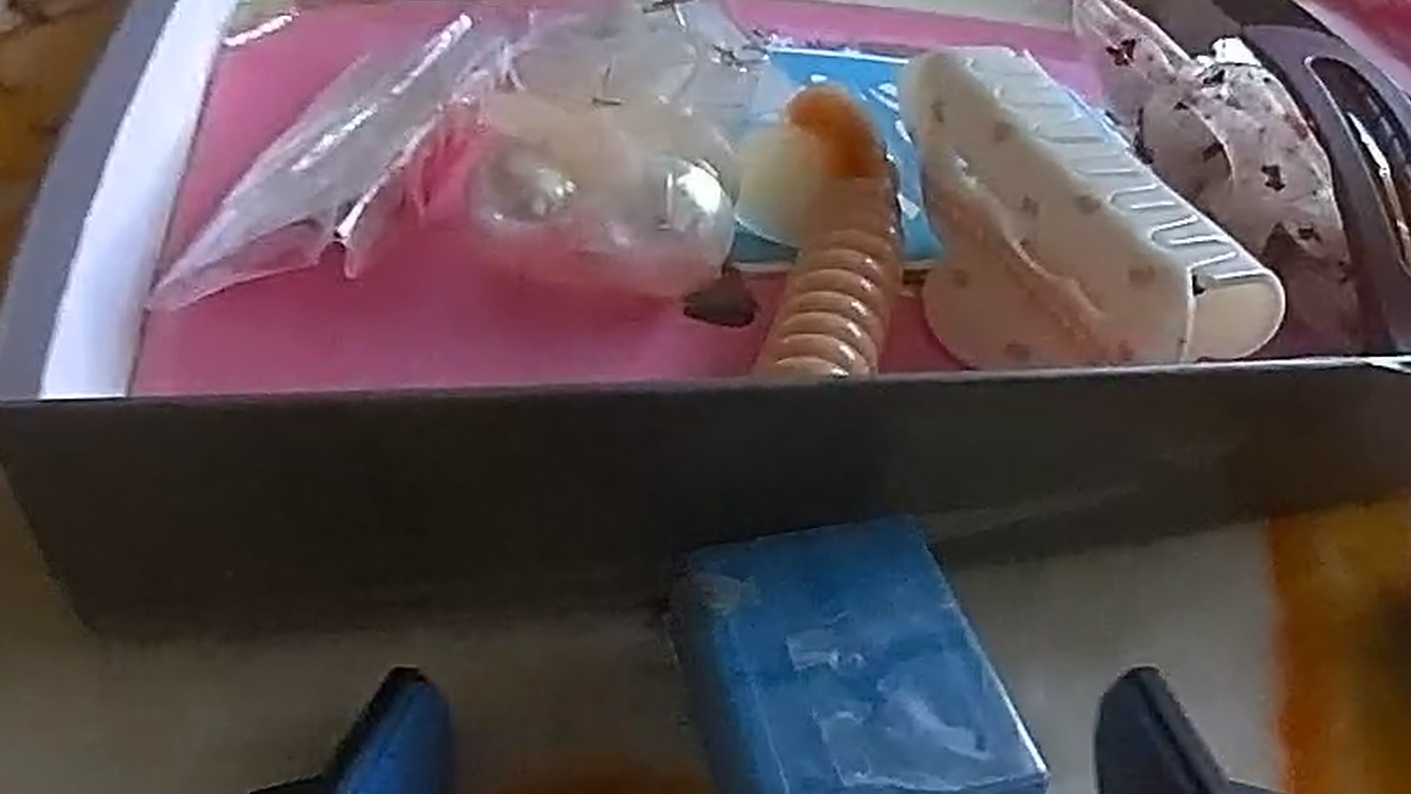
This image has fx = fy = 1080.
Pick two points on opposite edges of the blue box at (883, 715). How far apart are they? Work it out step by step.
True size ~ 3.1 cm
Opposite edges: (710, 764), (998, 684)
Size in pixels = sqrt((998 - 710)**2 + (764 - 684)**2) = 299 px
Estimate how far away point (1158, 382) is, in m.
0.128
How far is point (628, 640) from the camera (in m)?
0.132
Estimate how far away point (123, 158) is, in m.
0.144
